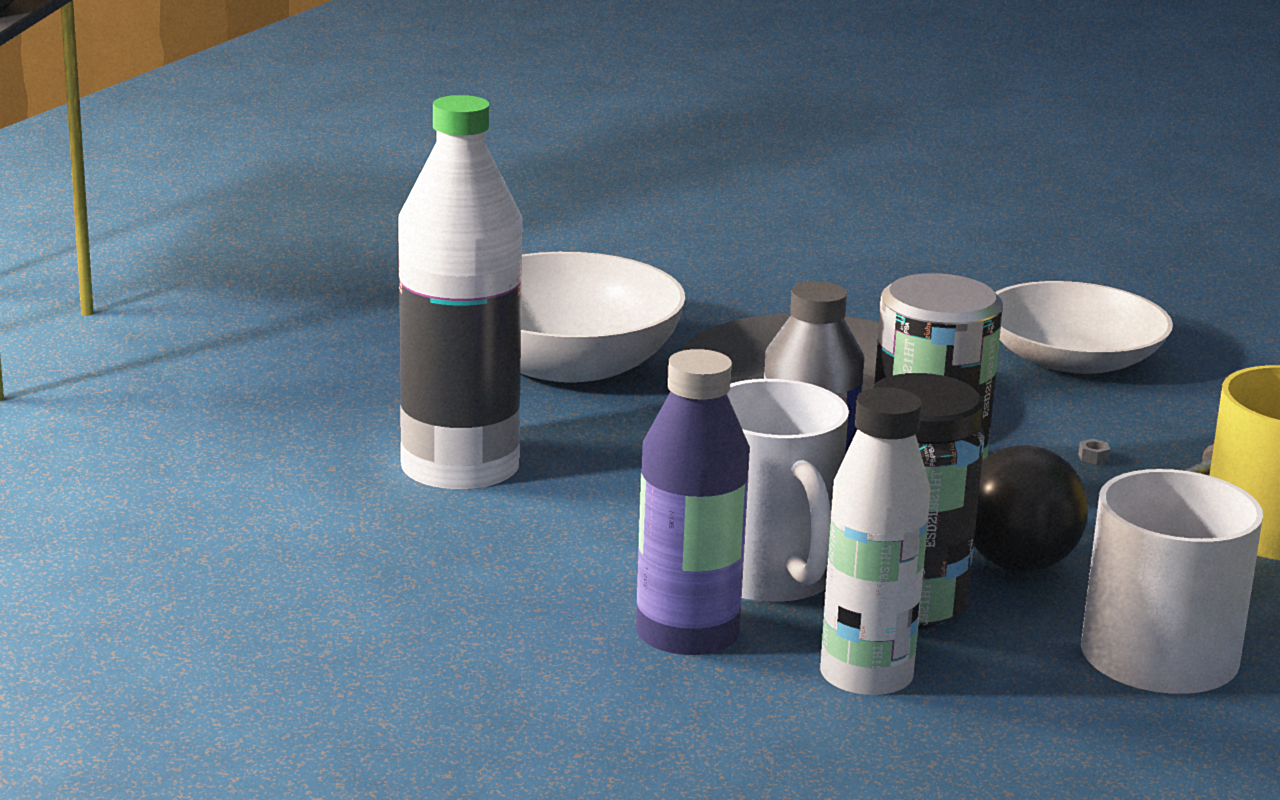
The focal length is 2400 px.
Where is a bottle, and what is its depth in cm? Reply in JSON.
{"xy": [460, 309], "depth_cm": 129.5}
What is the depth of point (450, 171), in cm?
128.0
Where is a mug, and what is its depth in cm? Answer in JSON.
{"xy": [788, 484], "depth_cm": 120.5}
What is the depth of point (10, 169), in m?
1.81
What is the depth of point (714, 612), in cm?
117.4
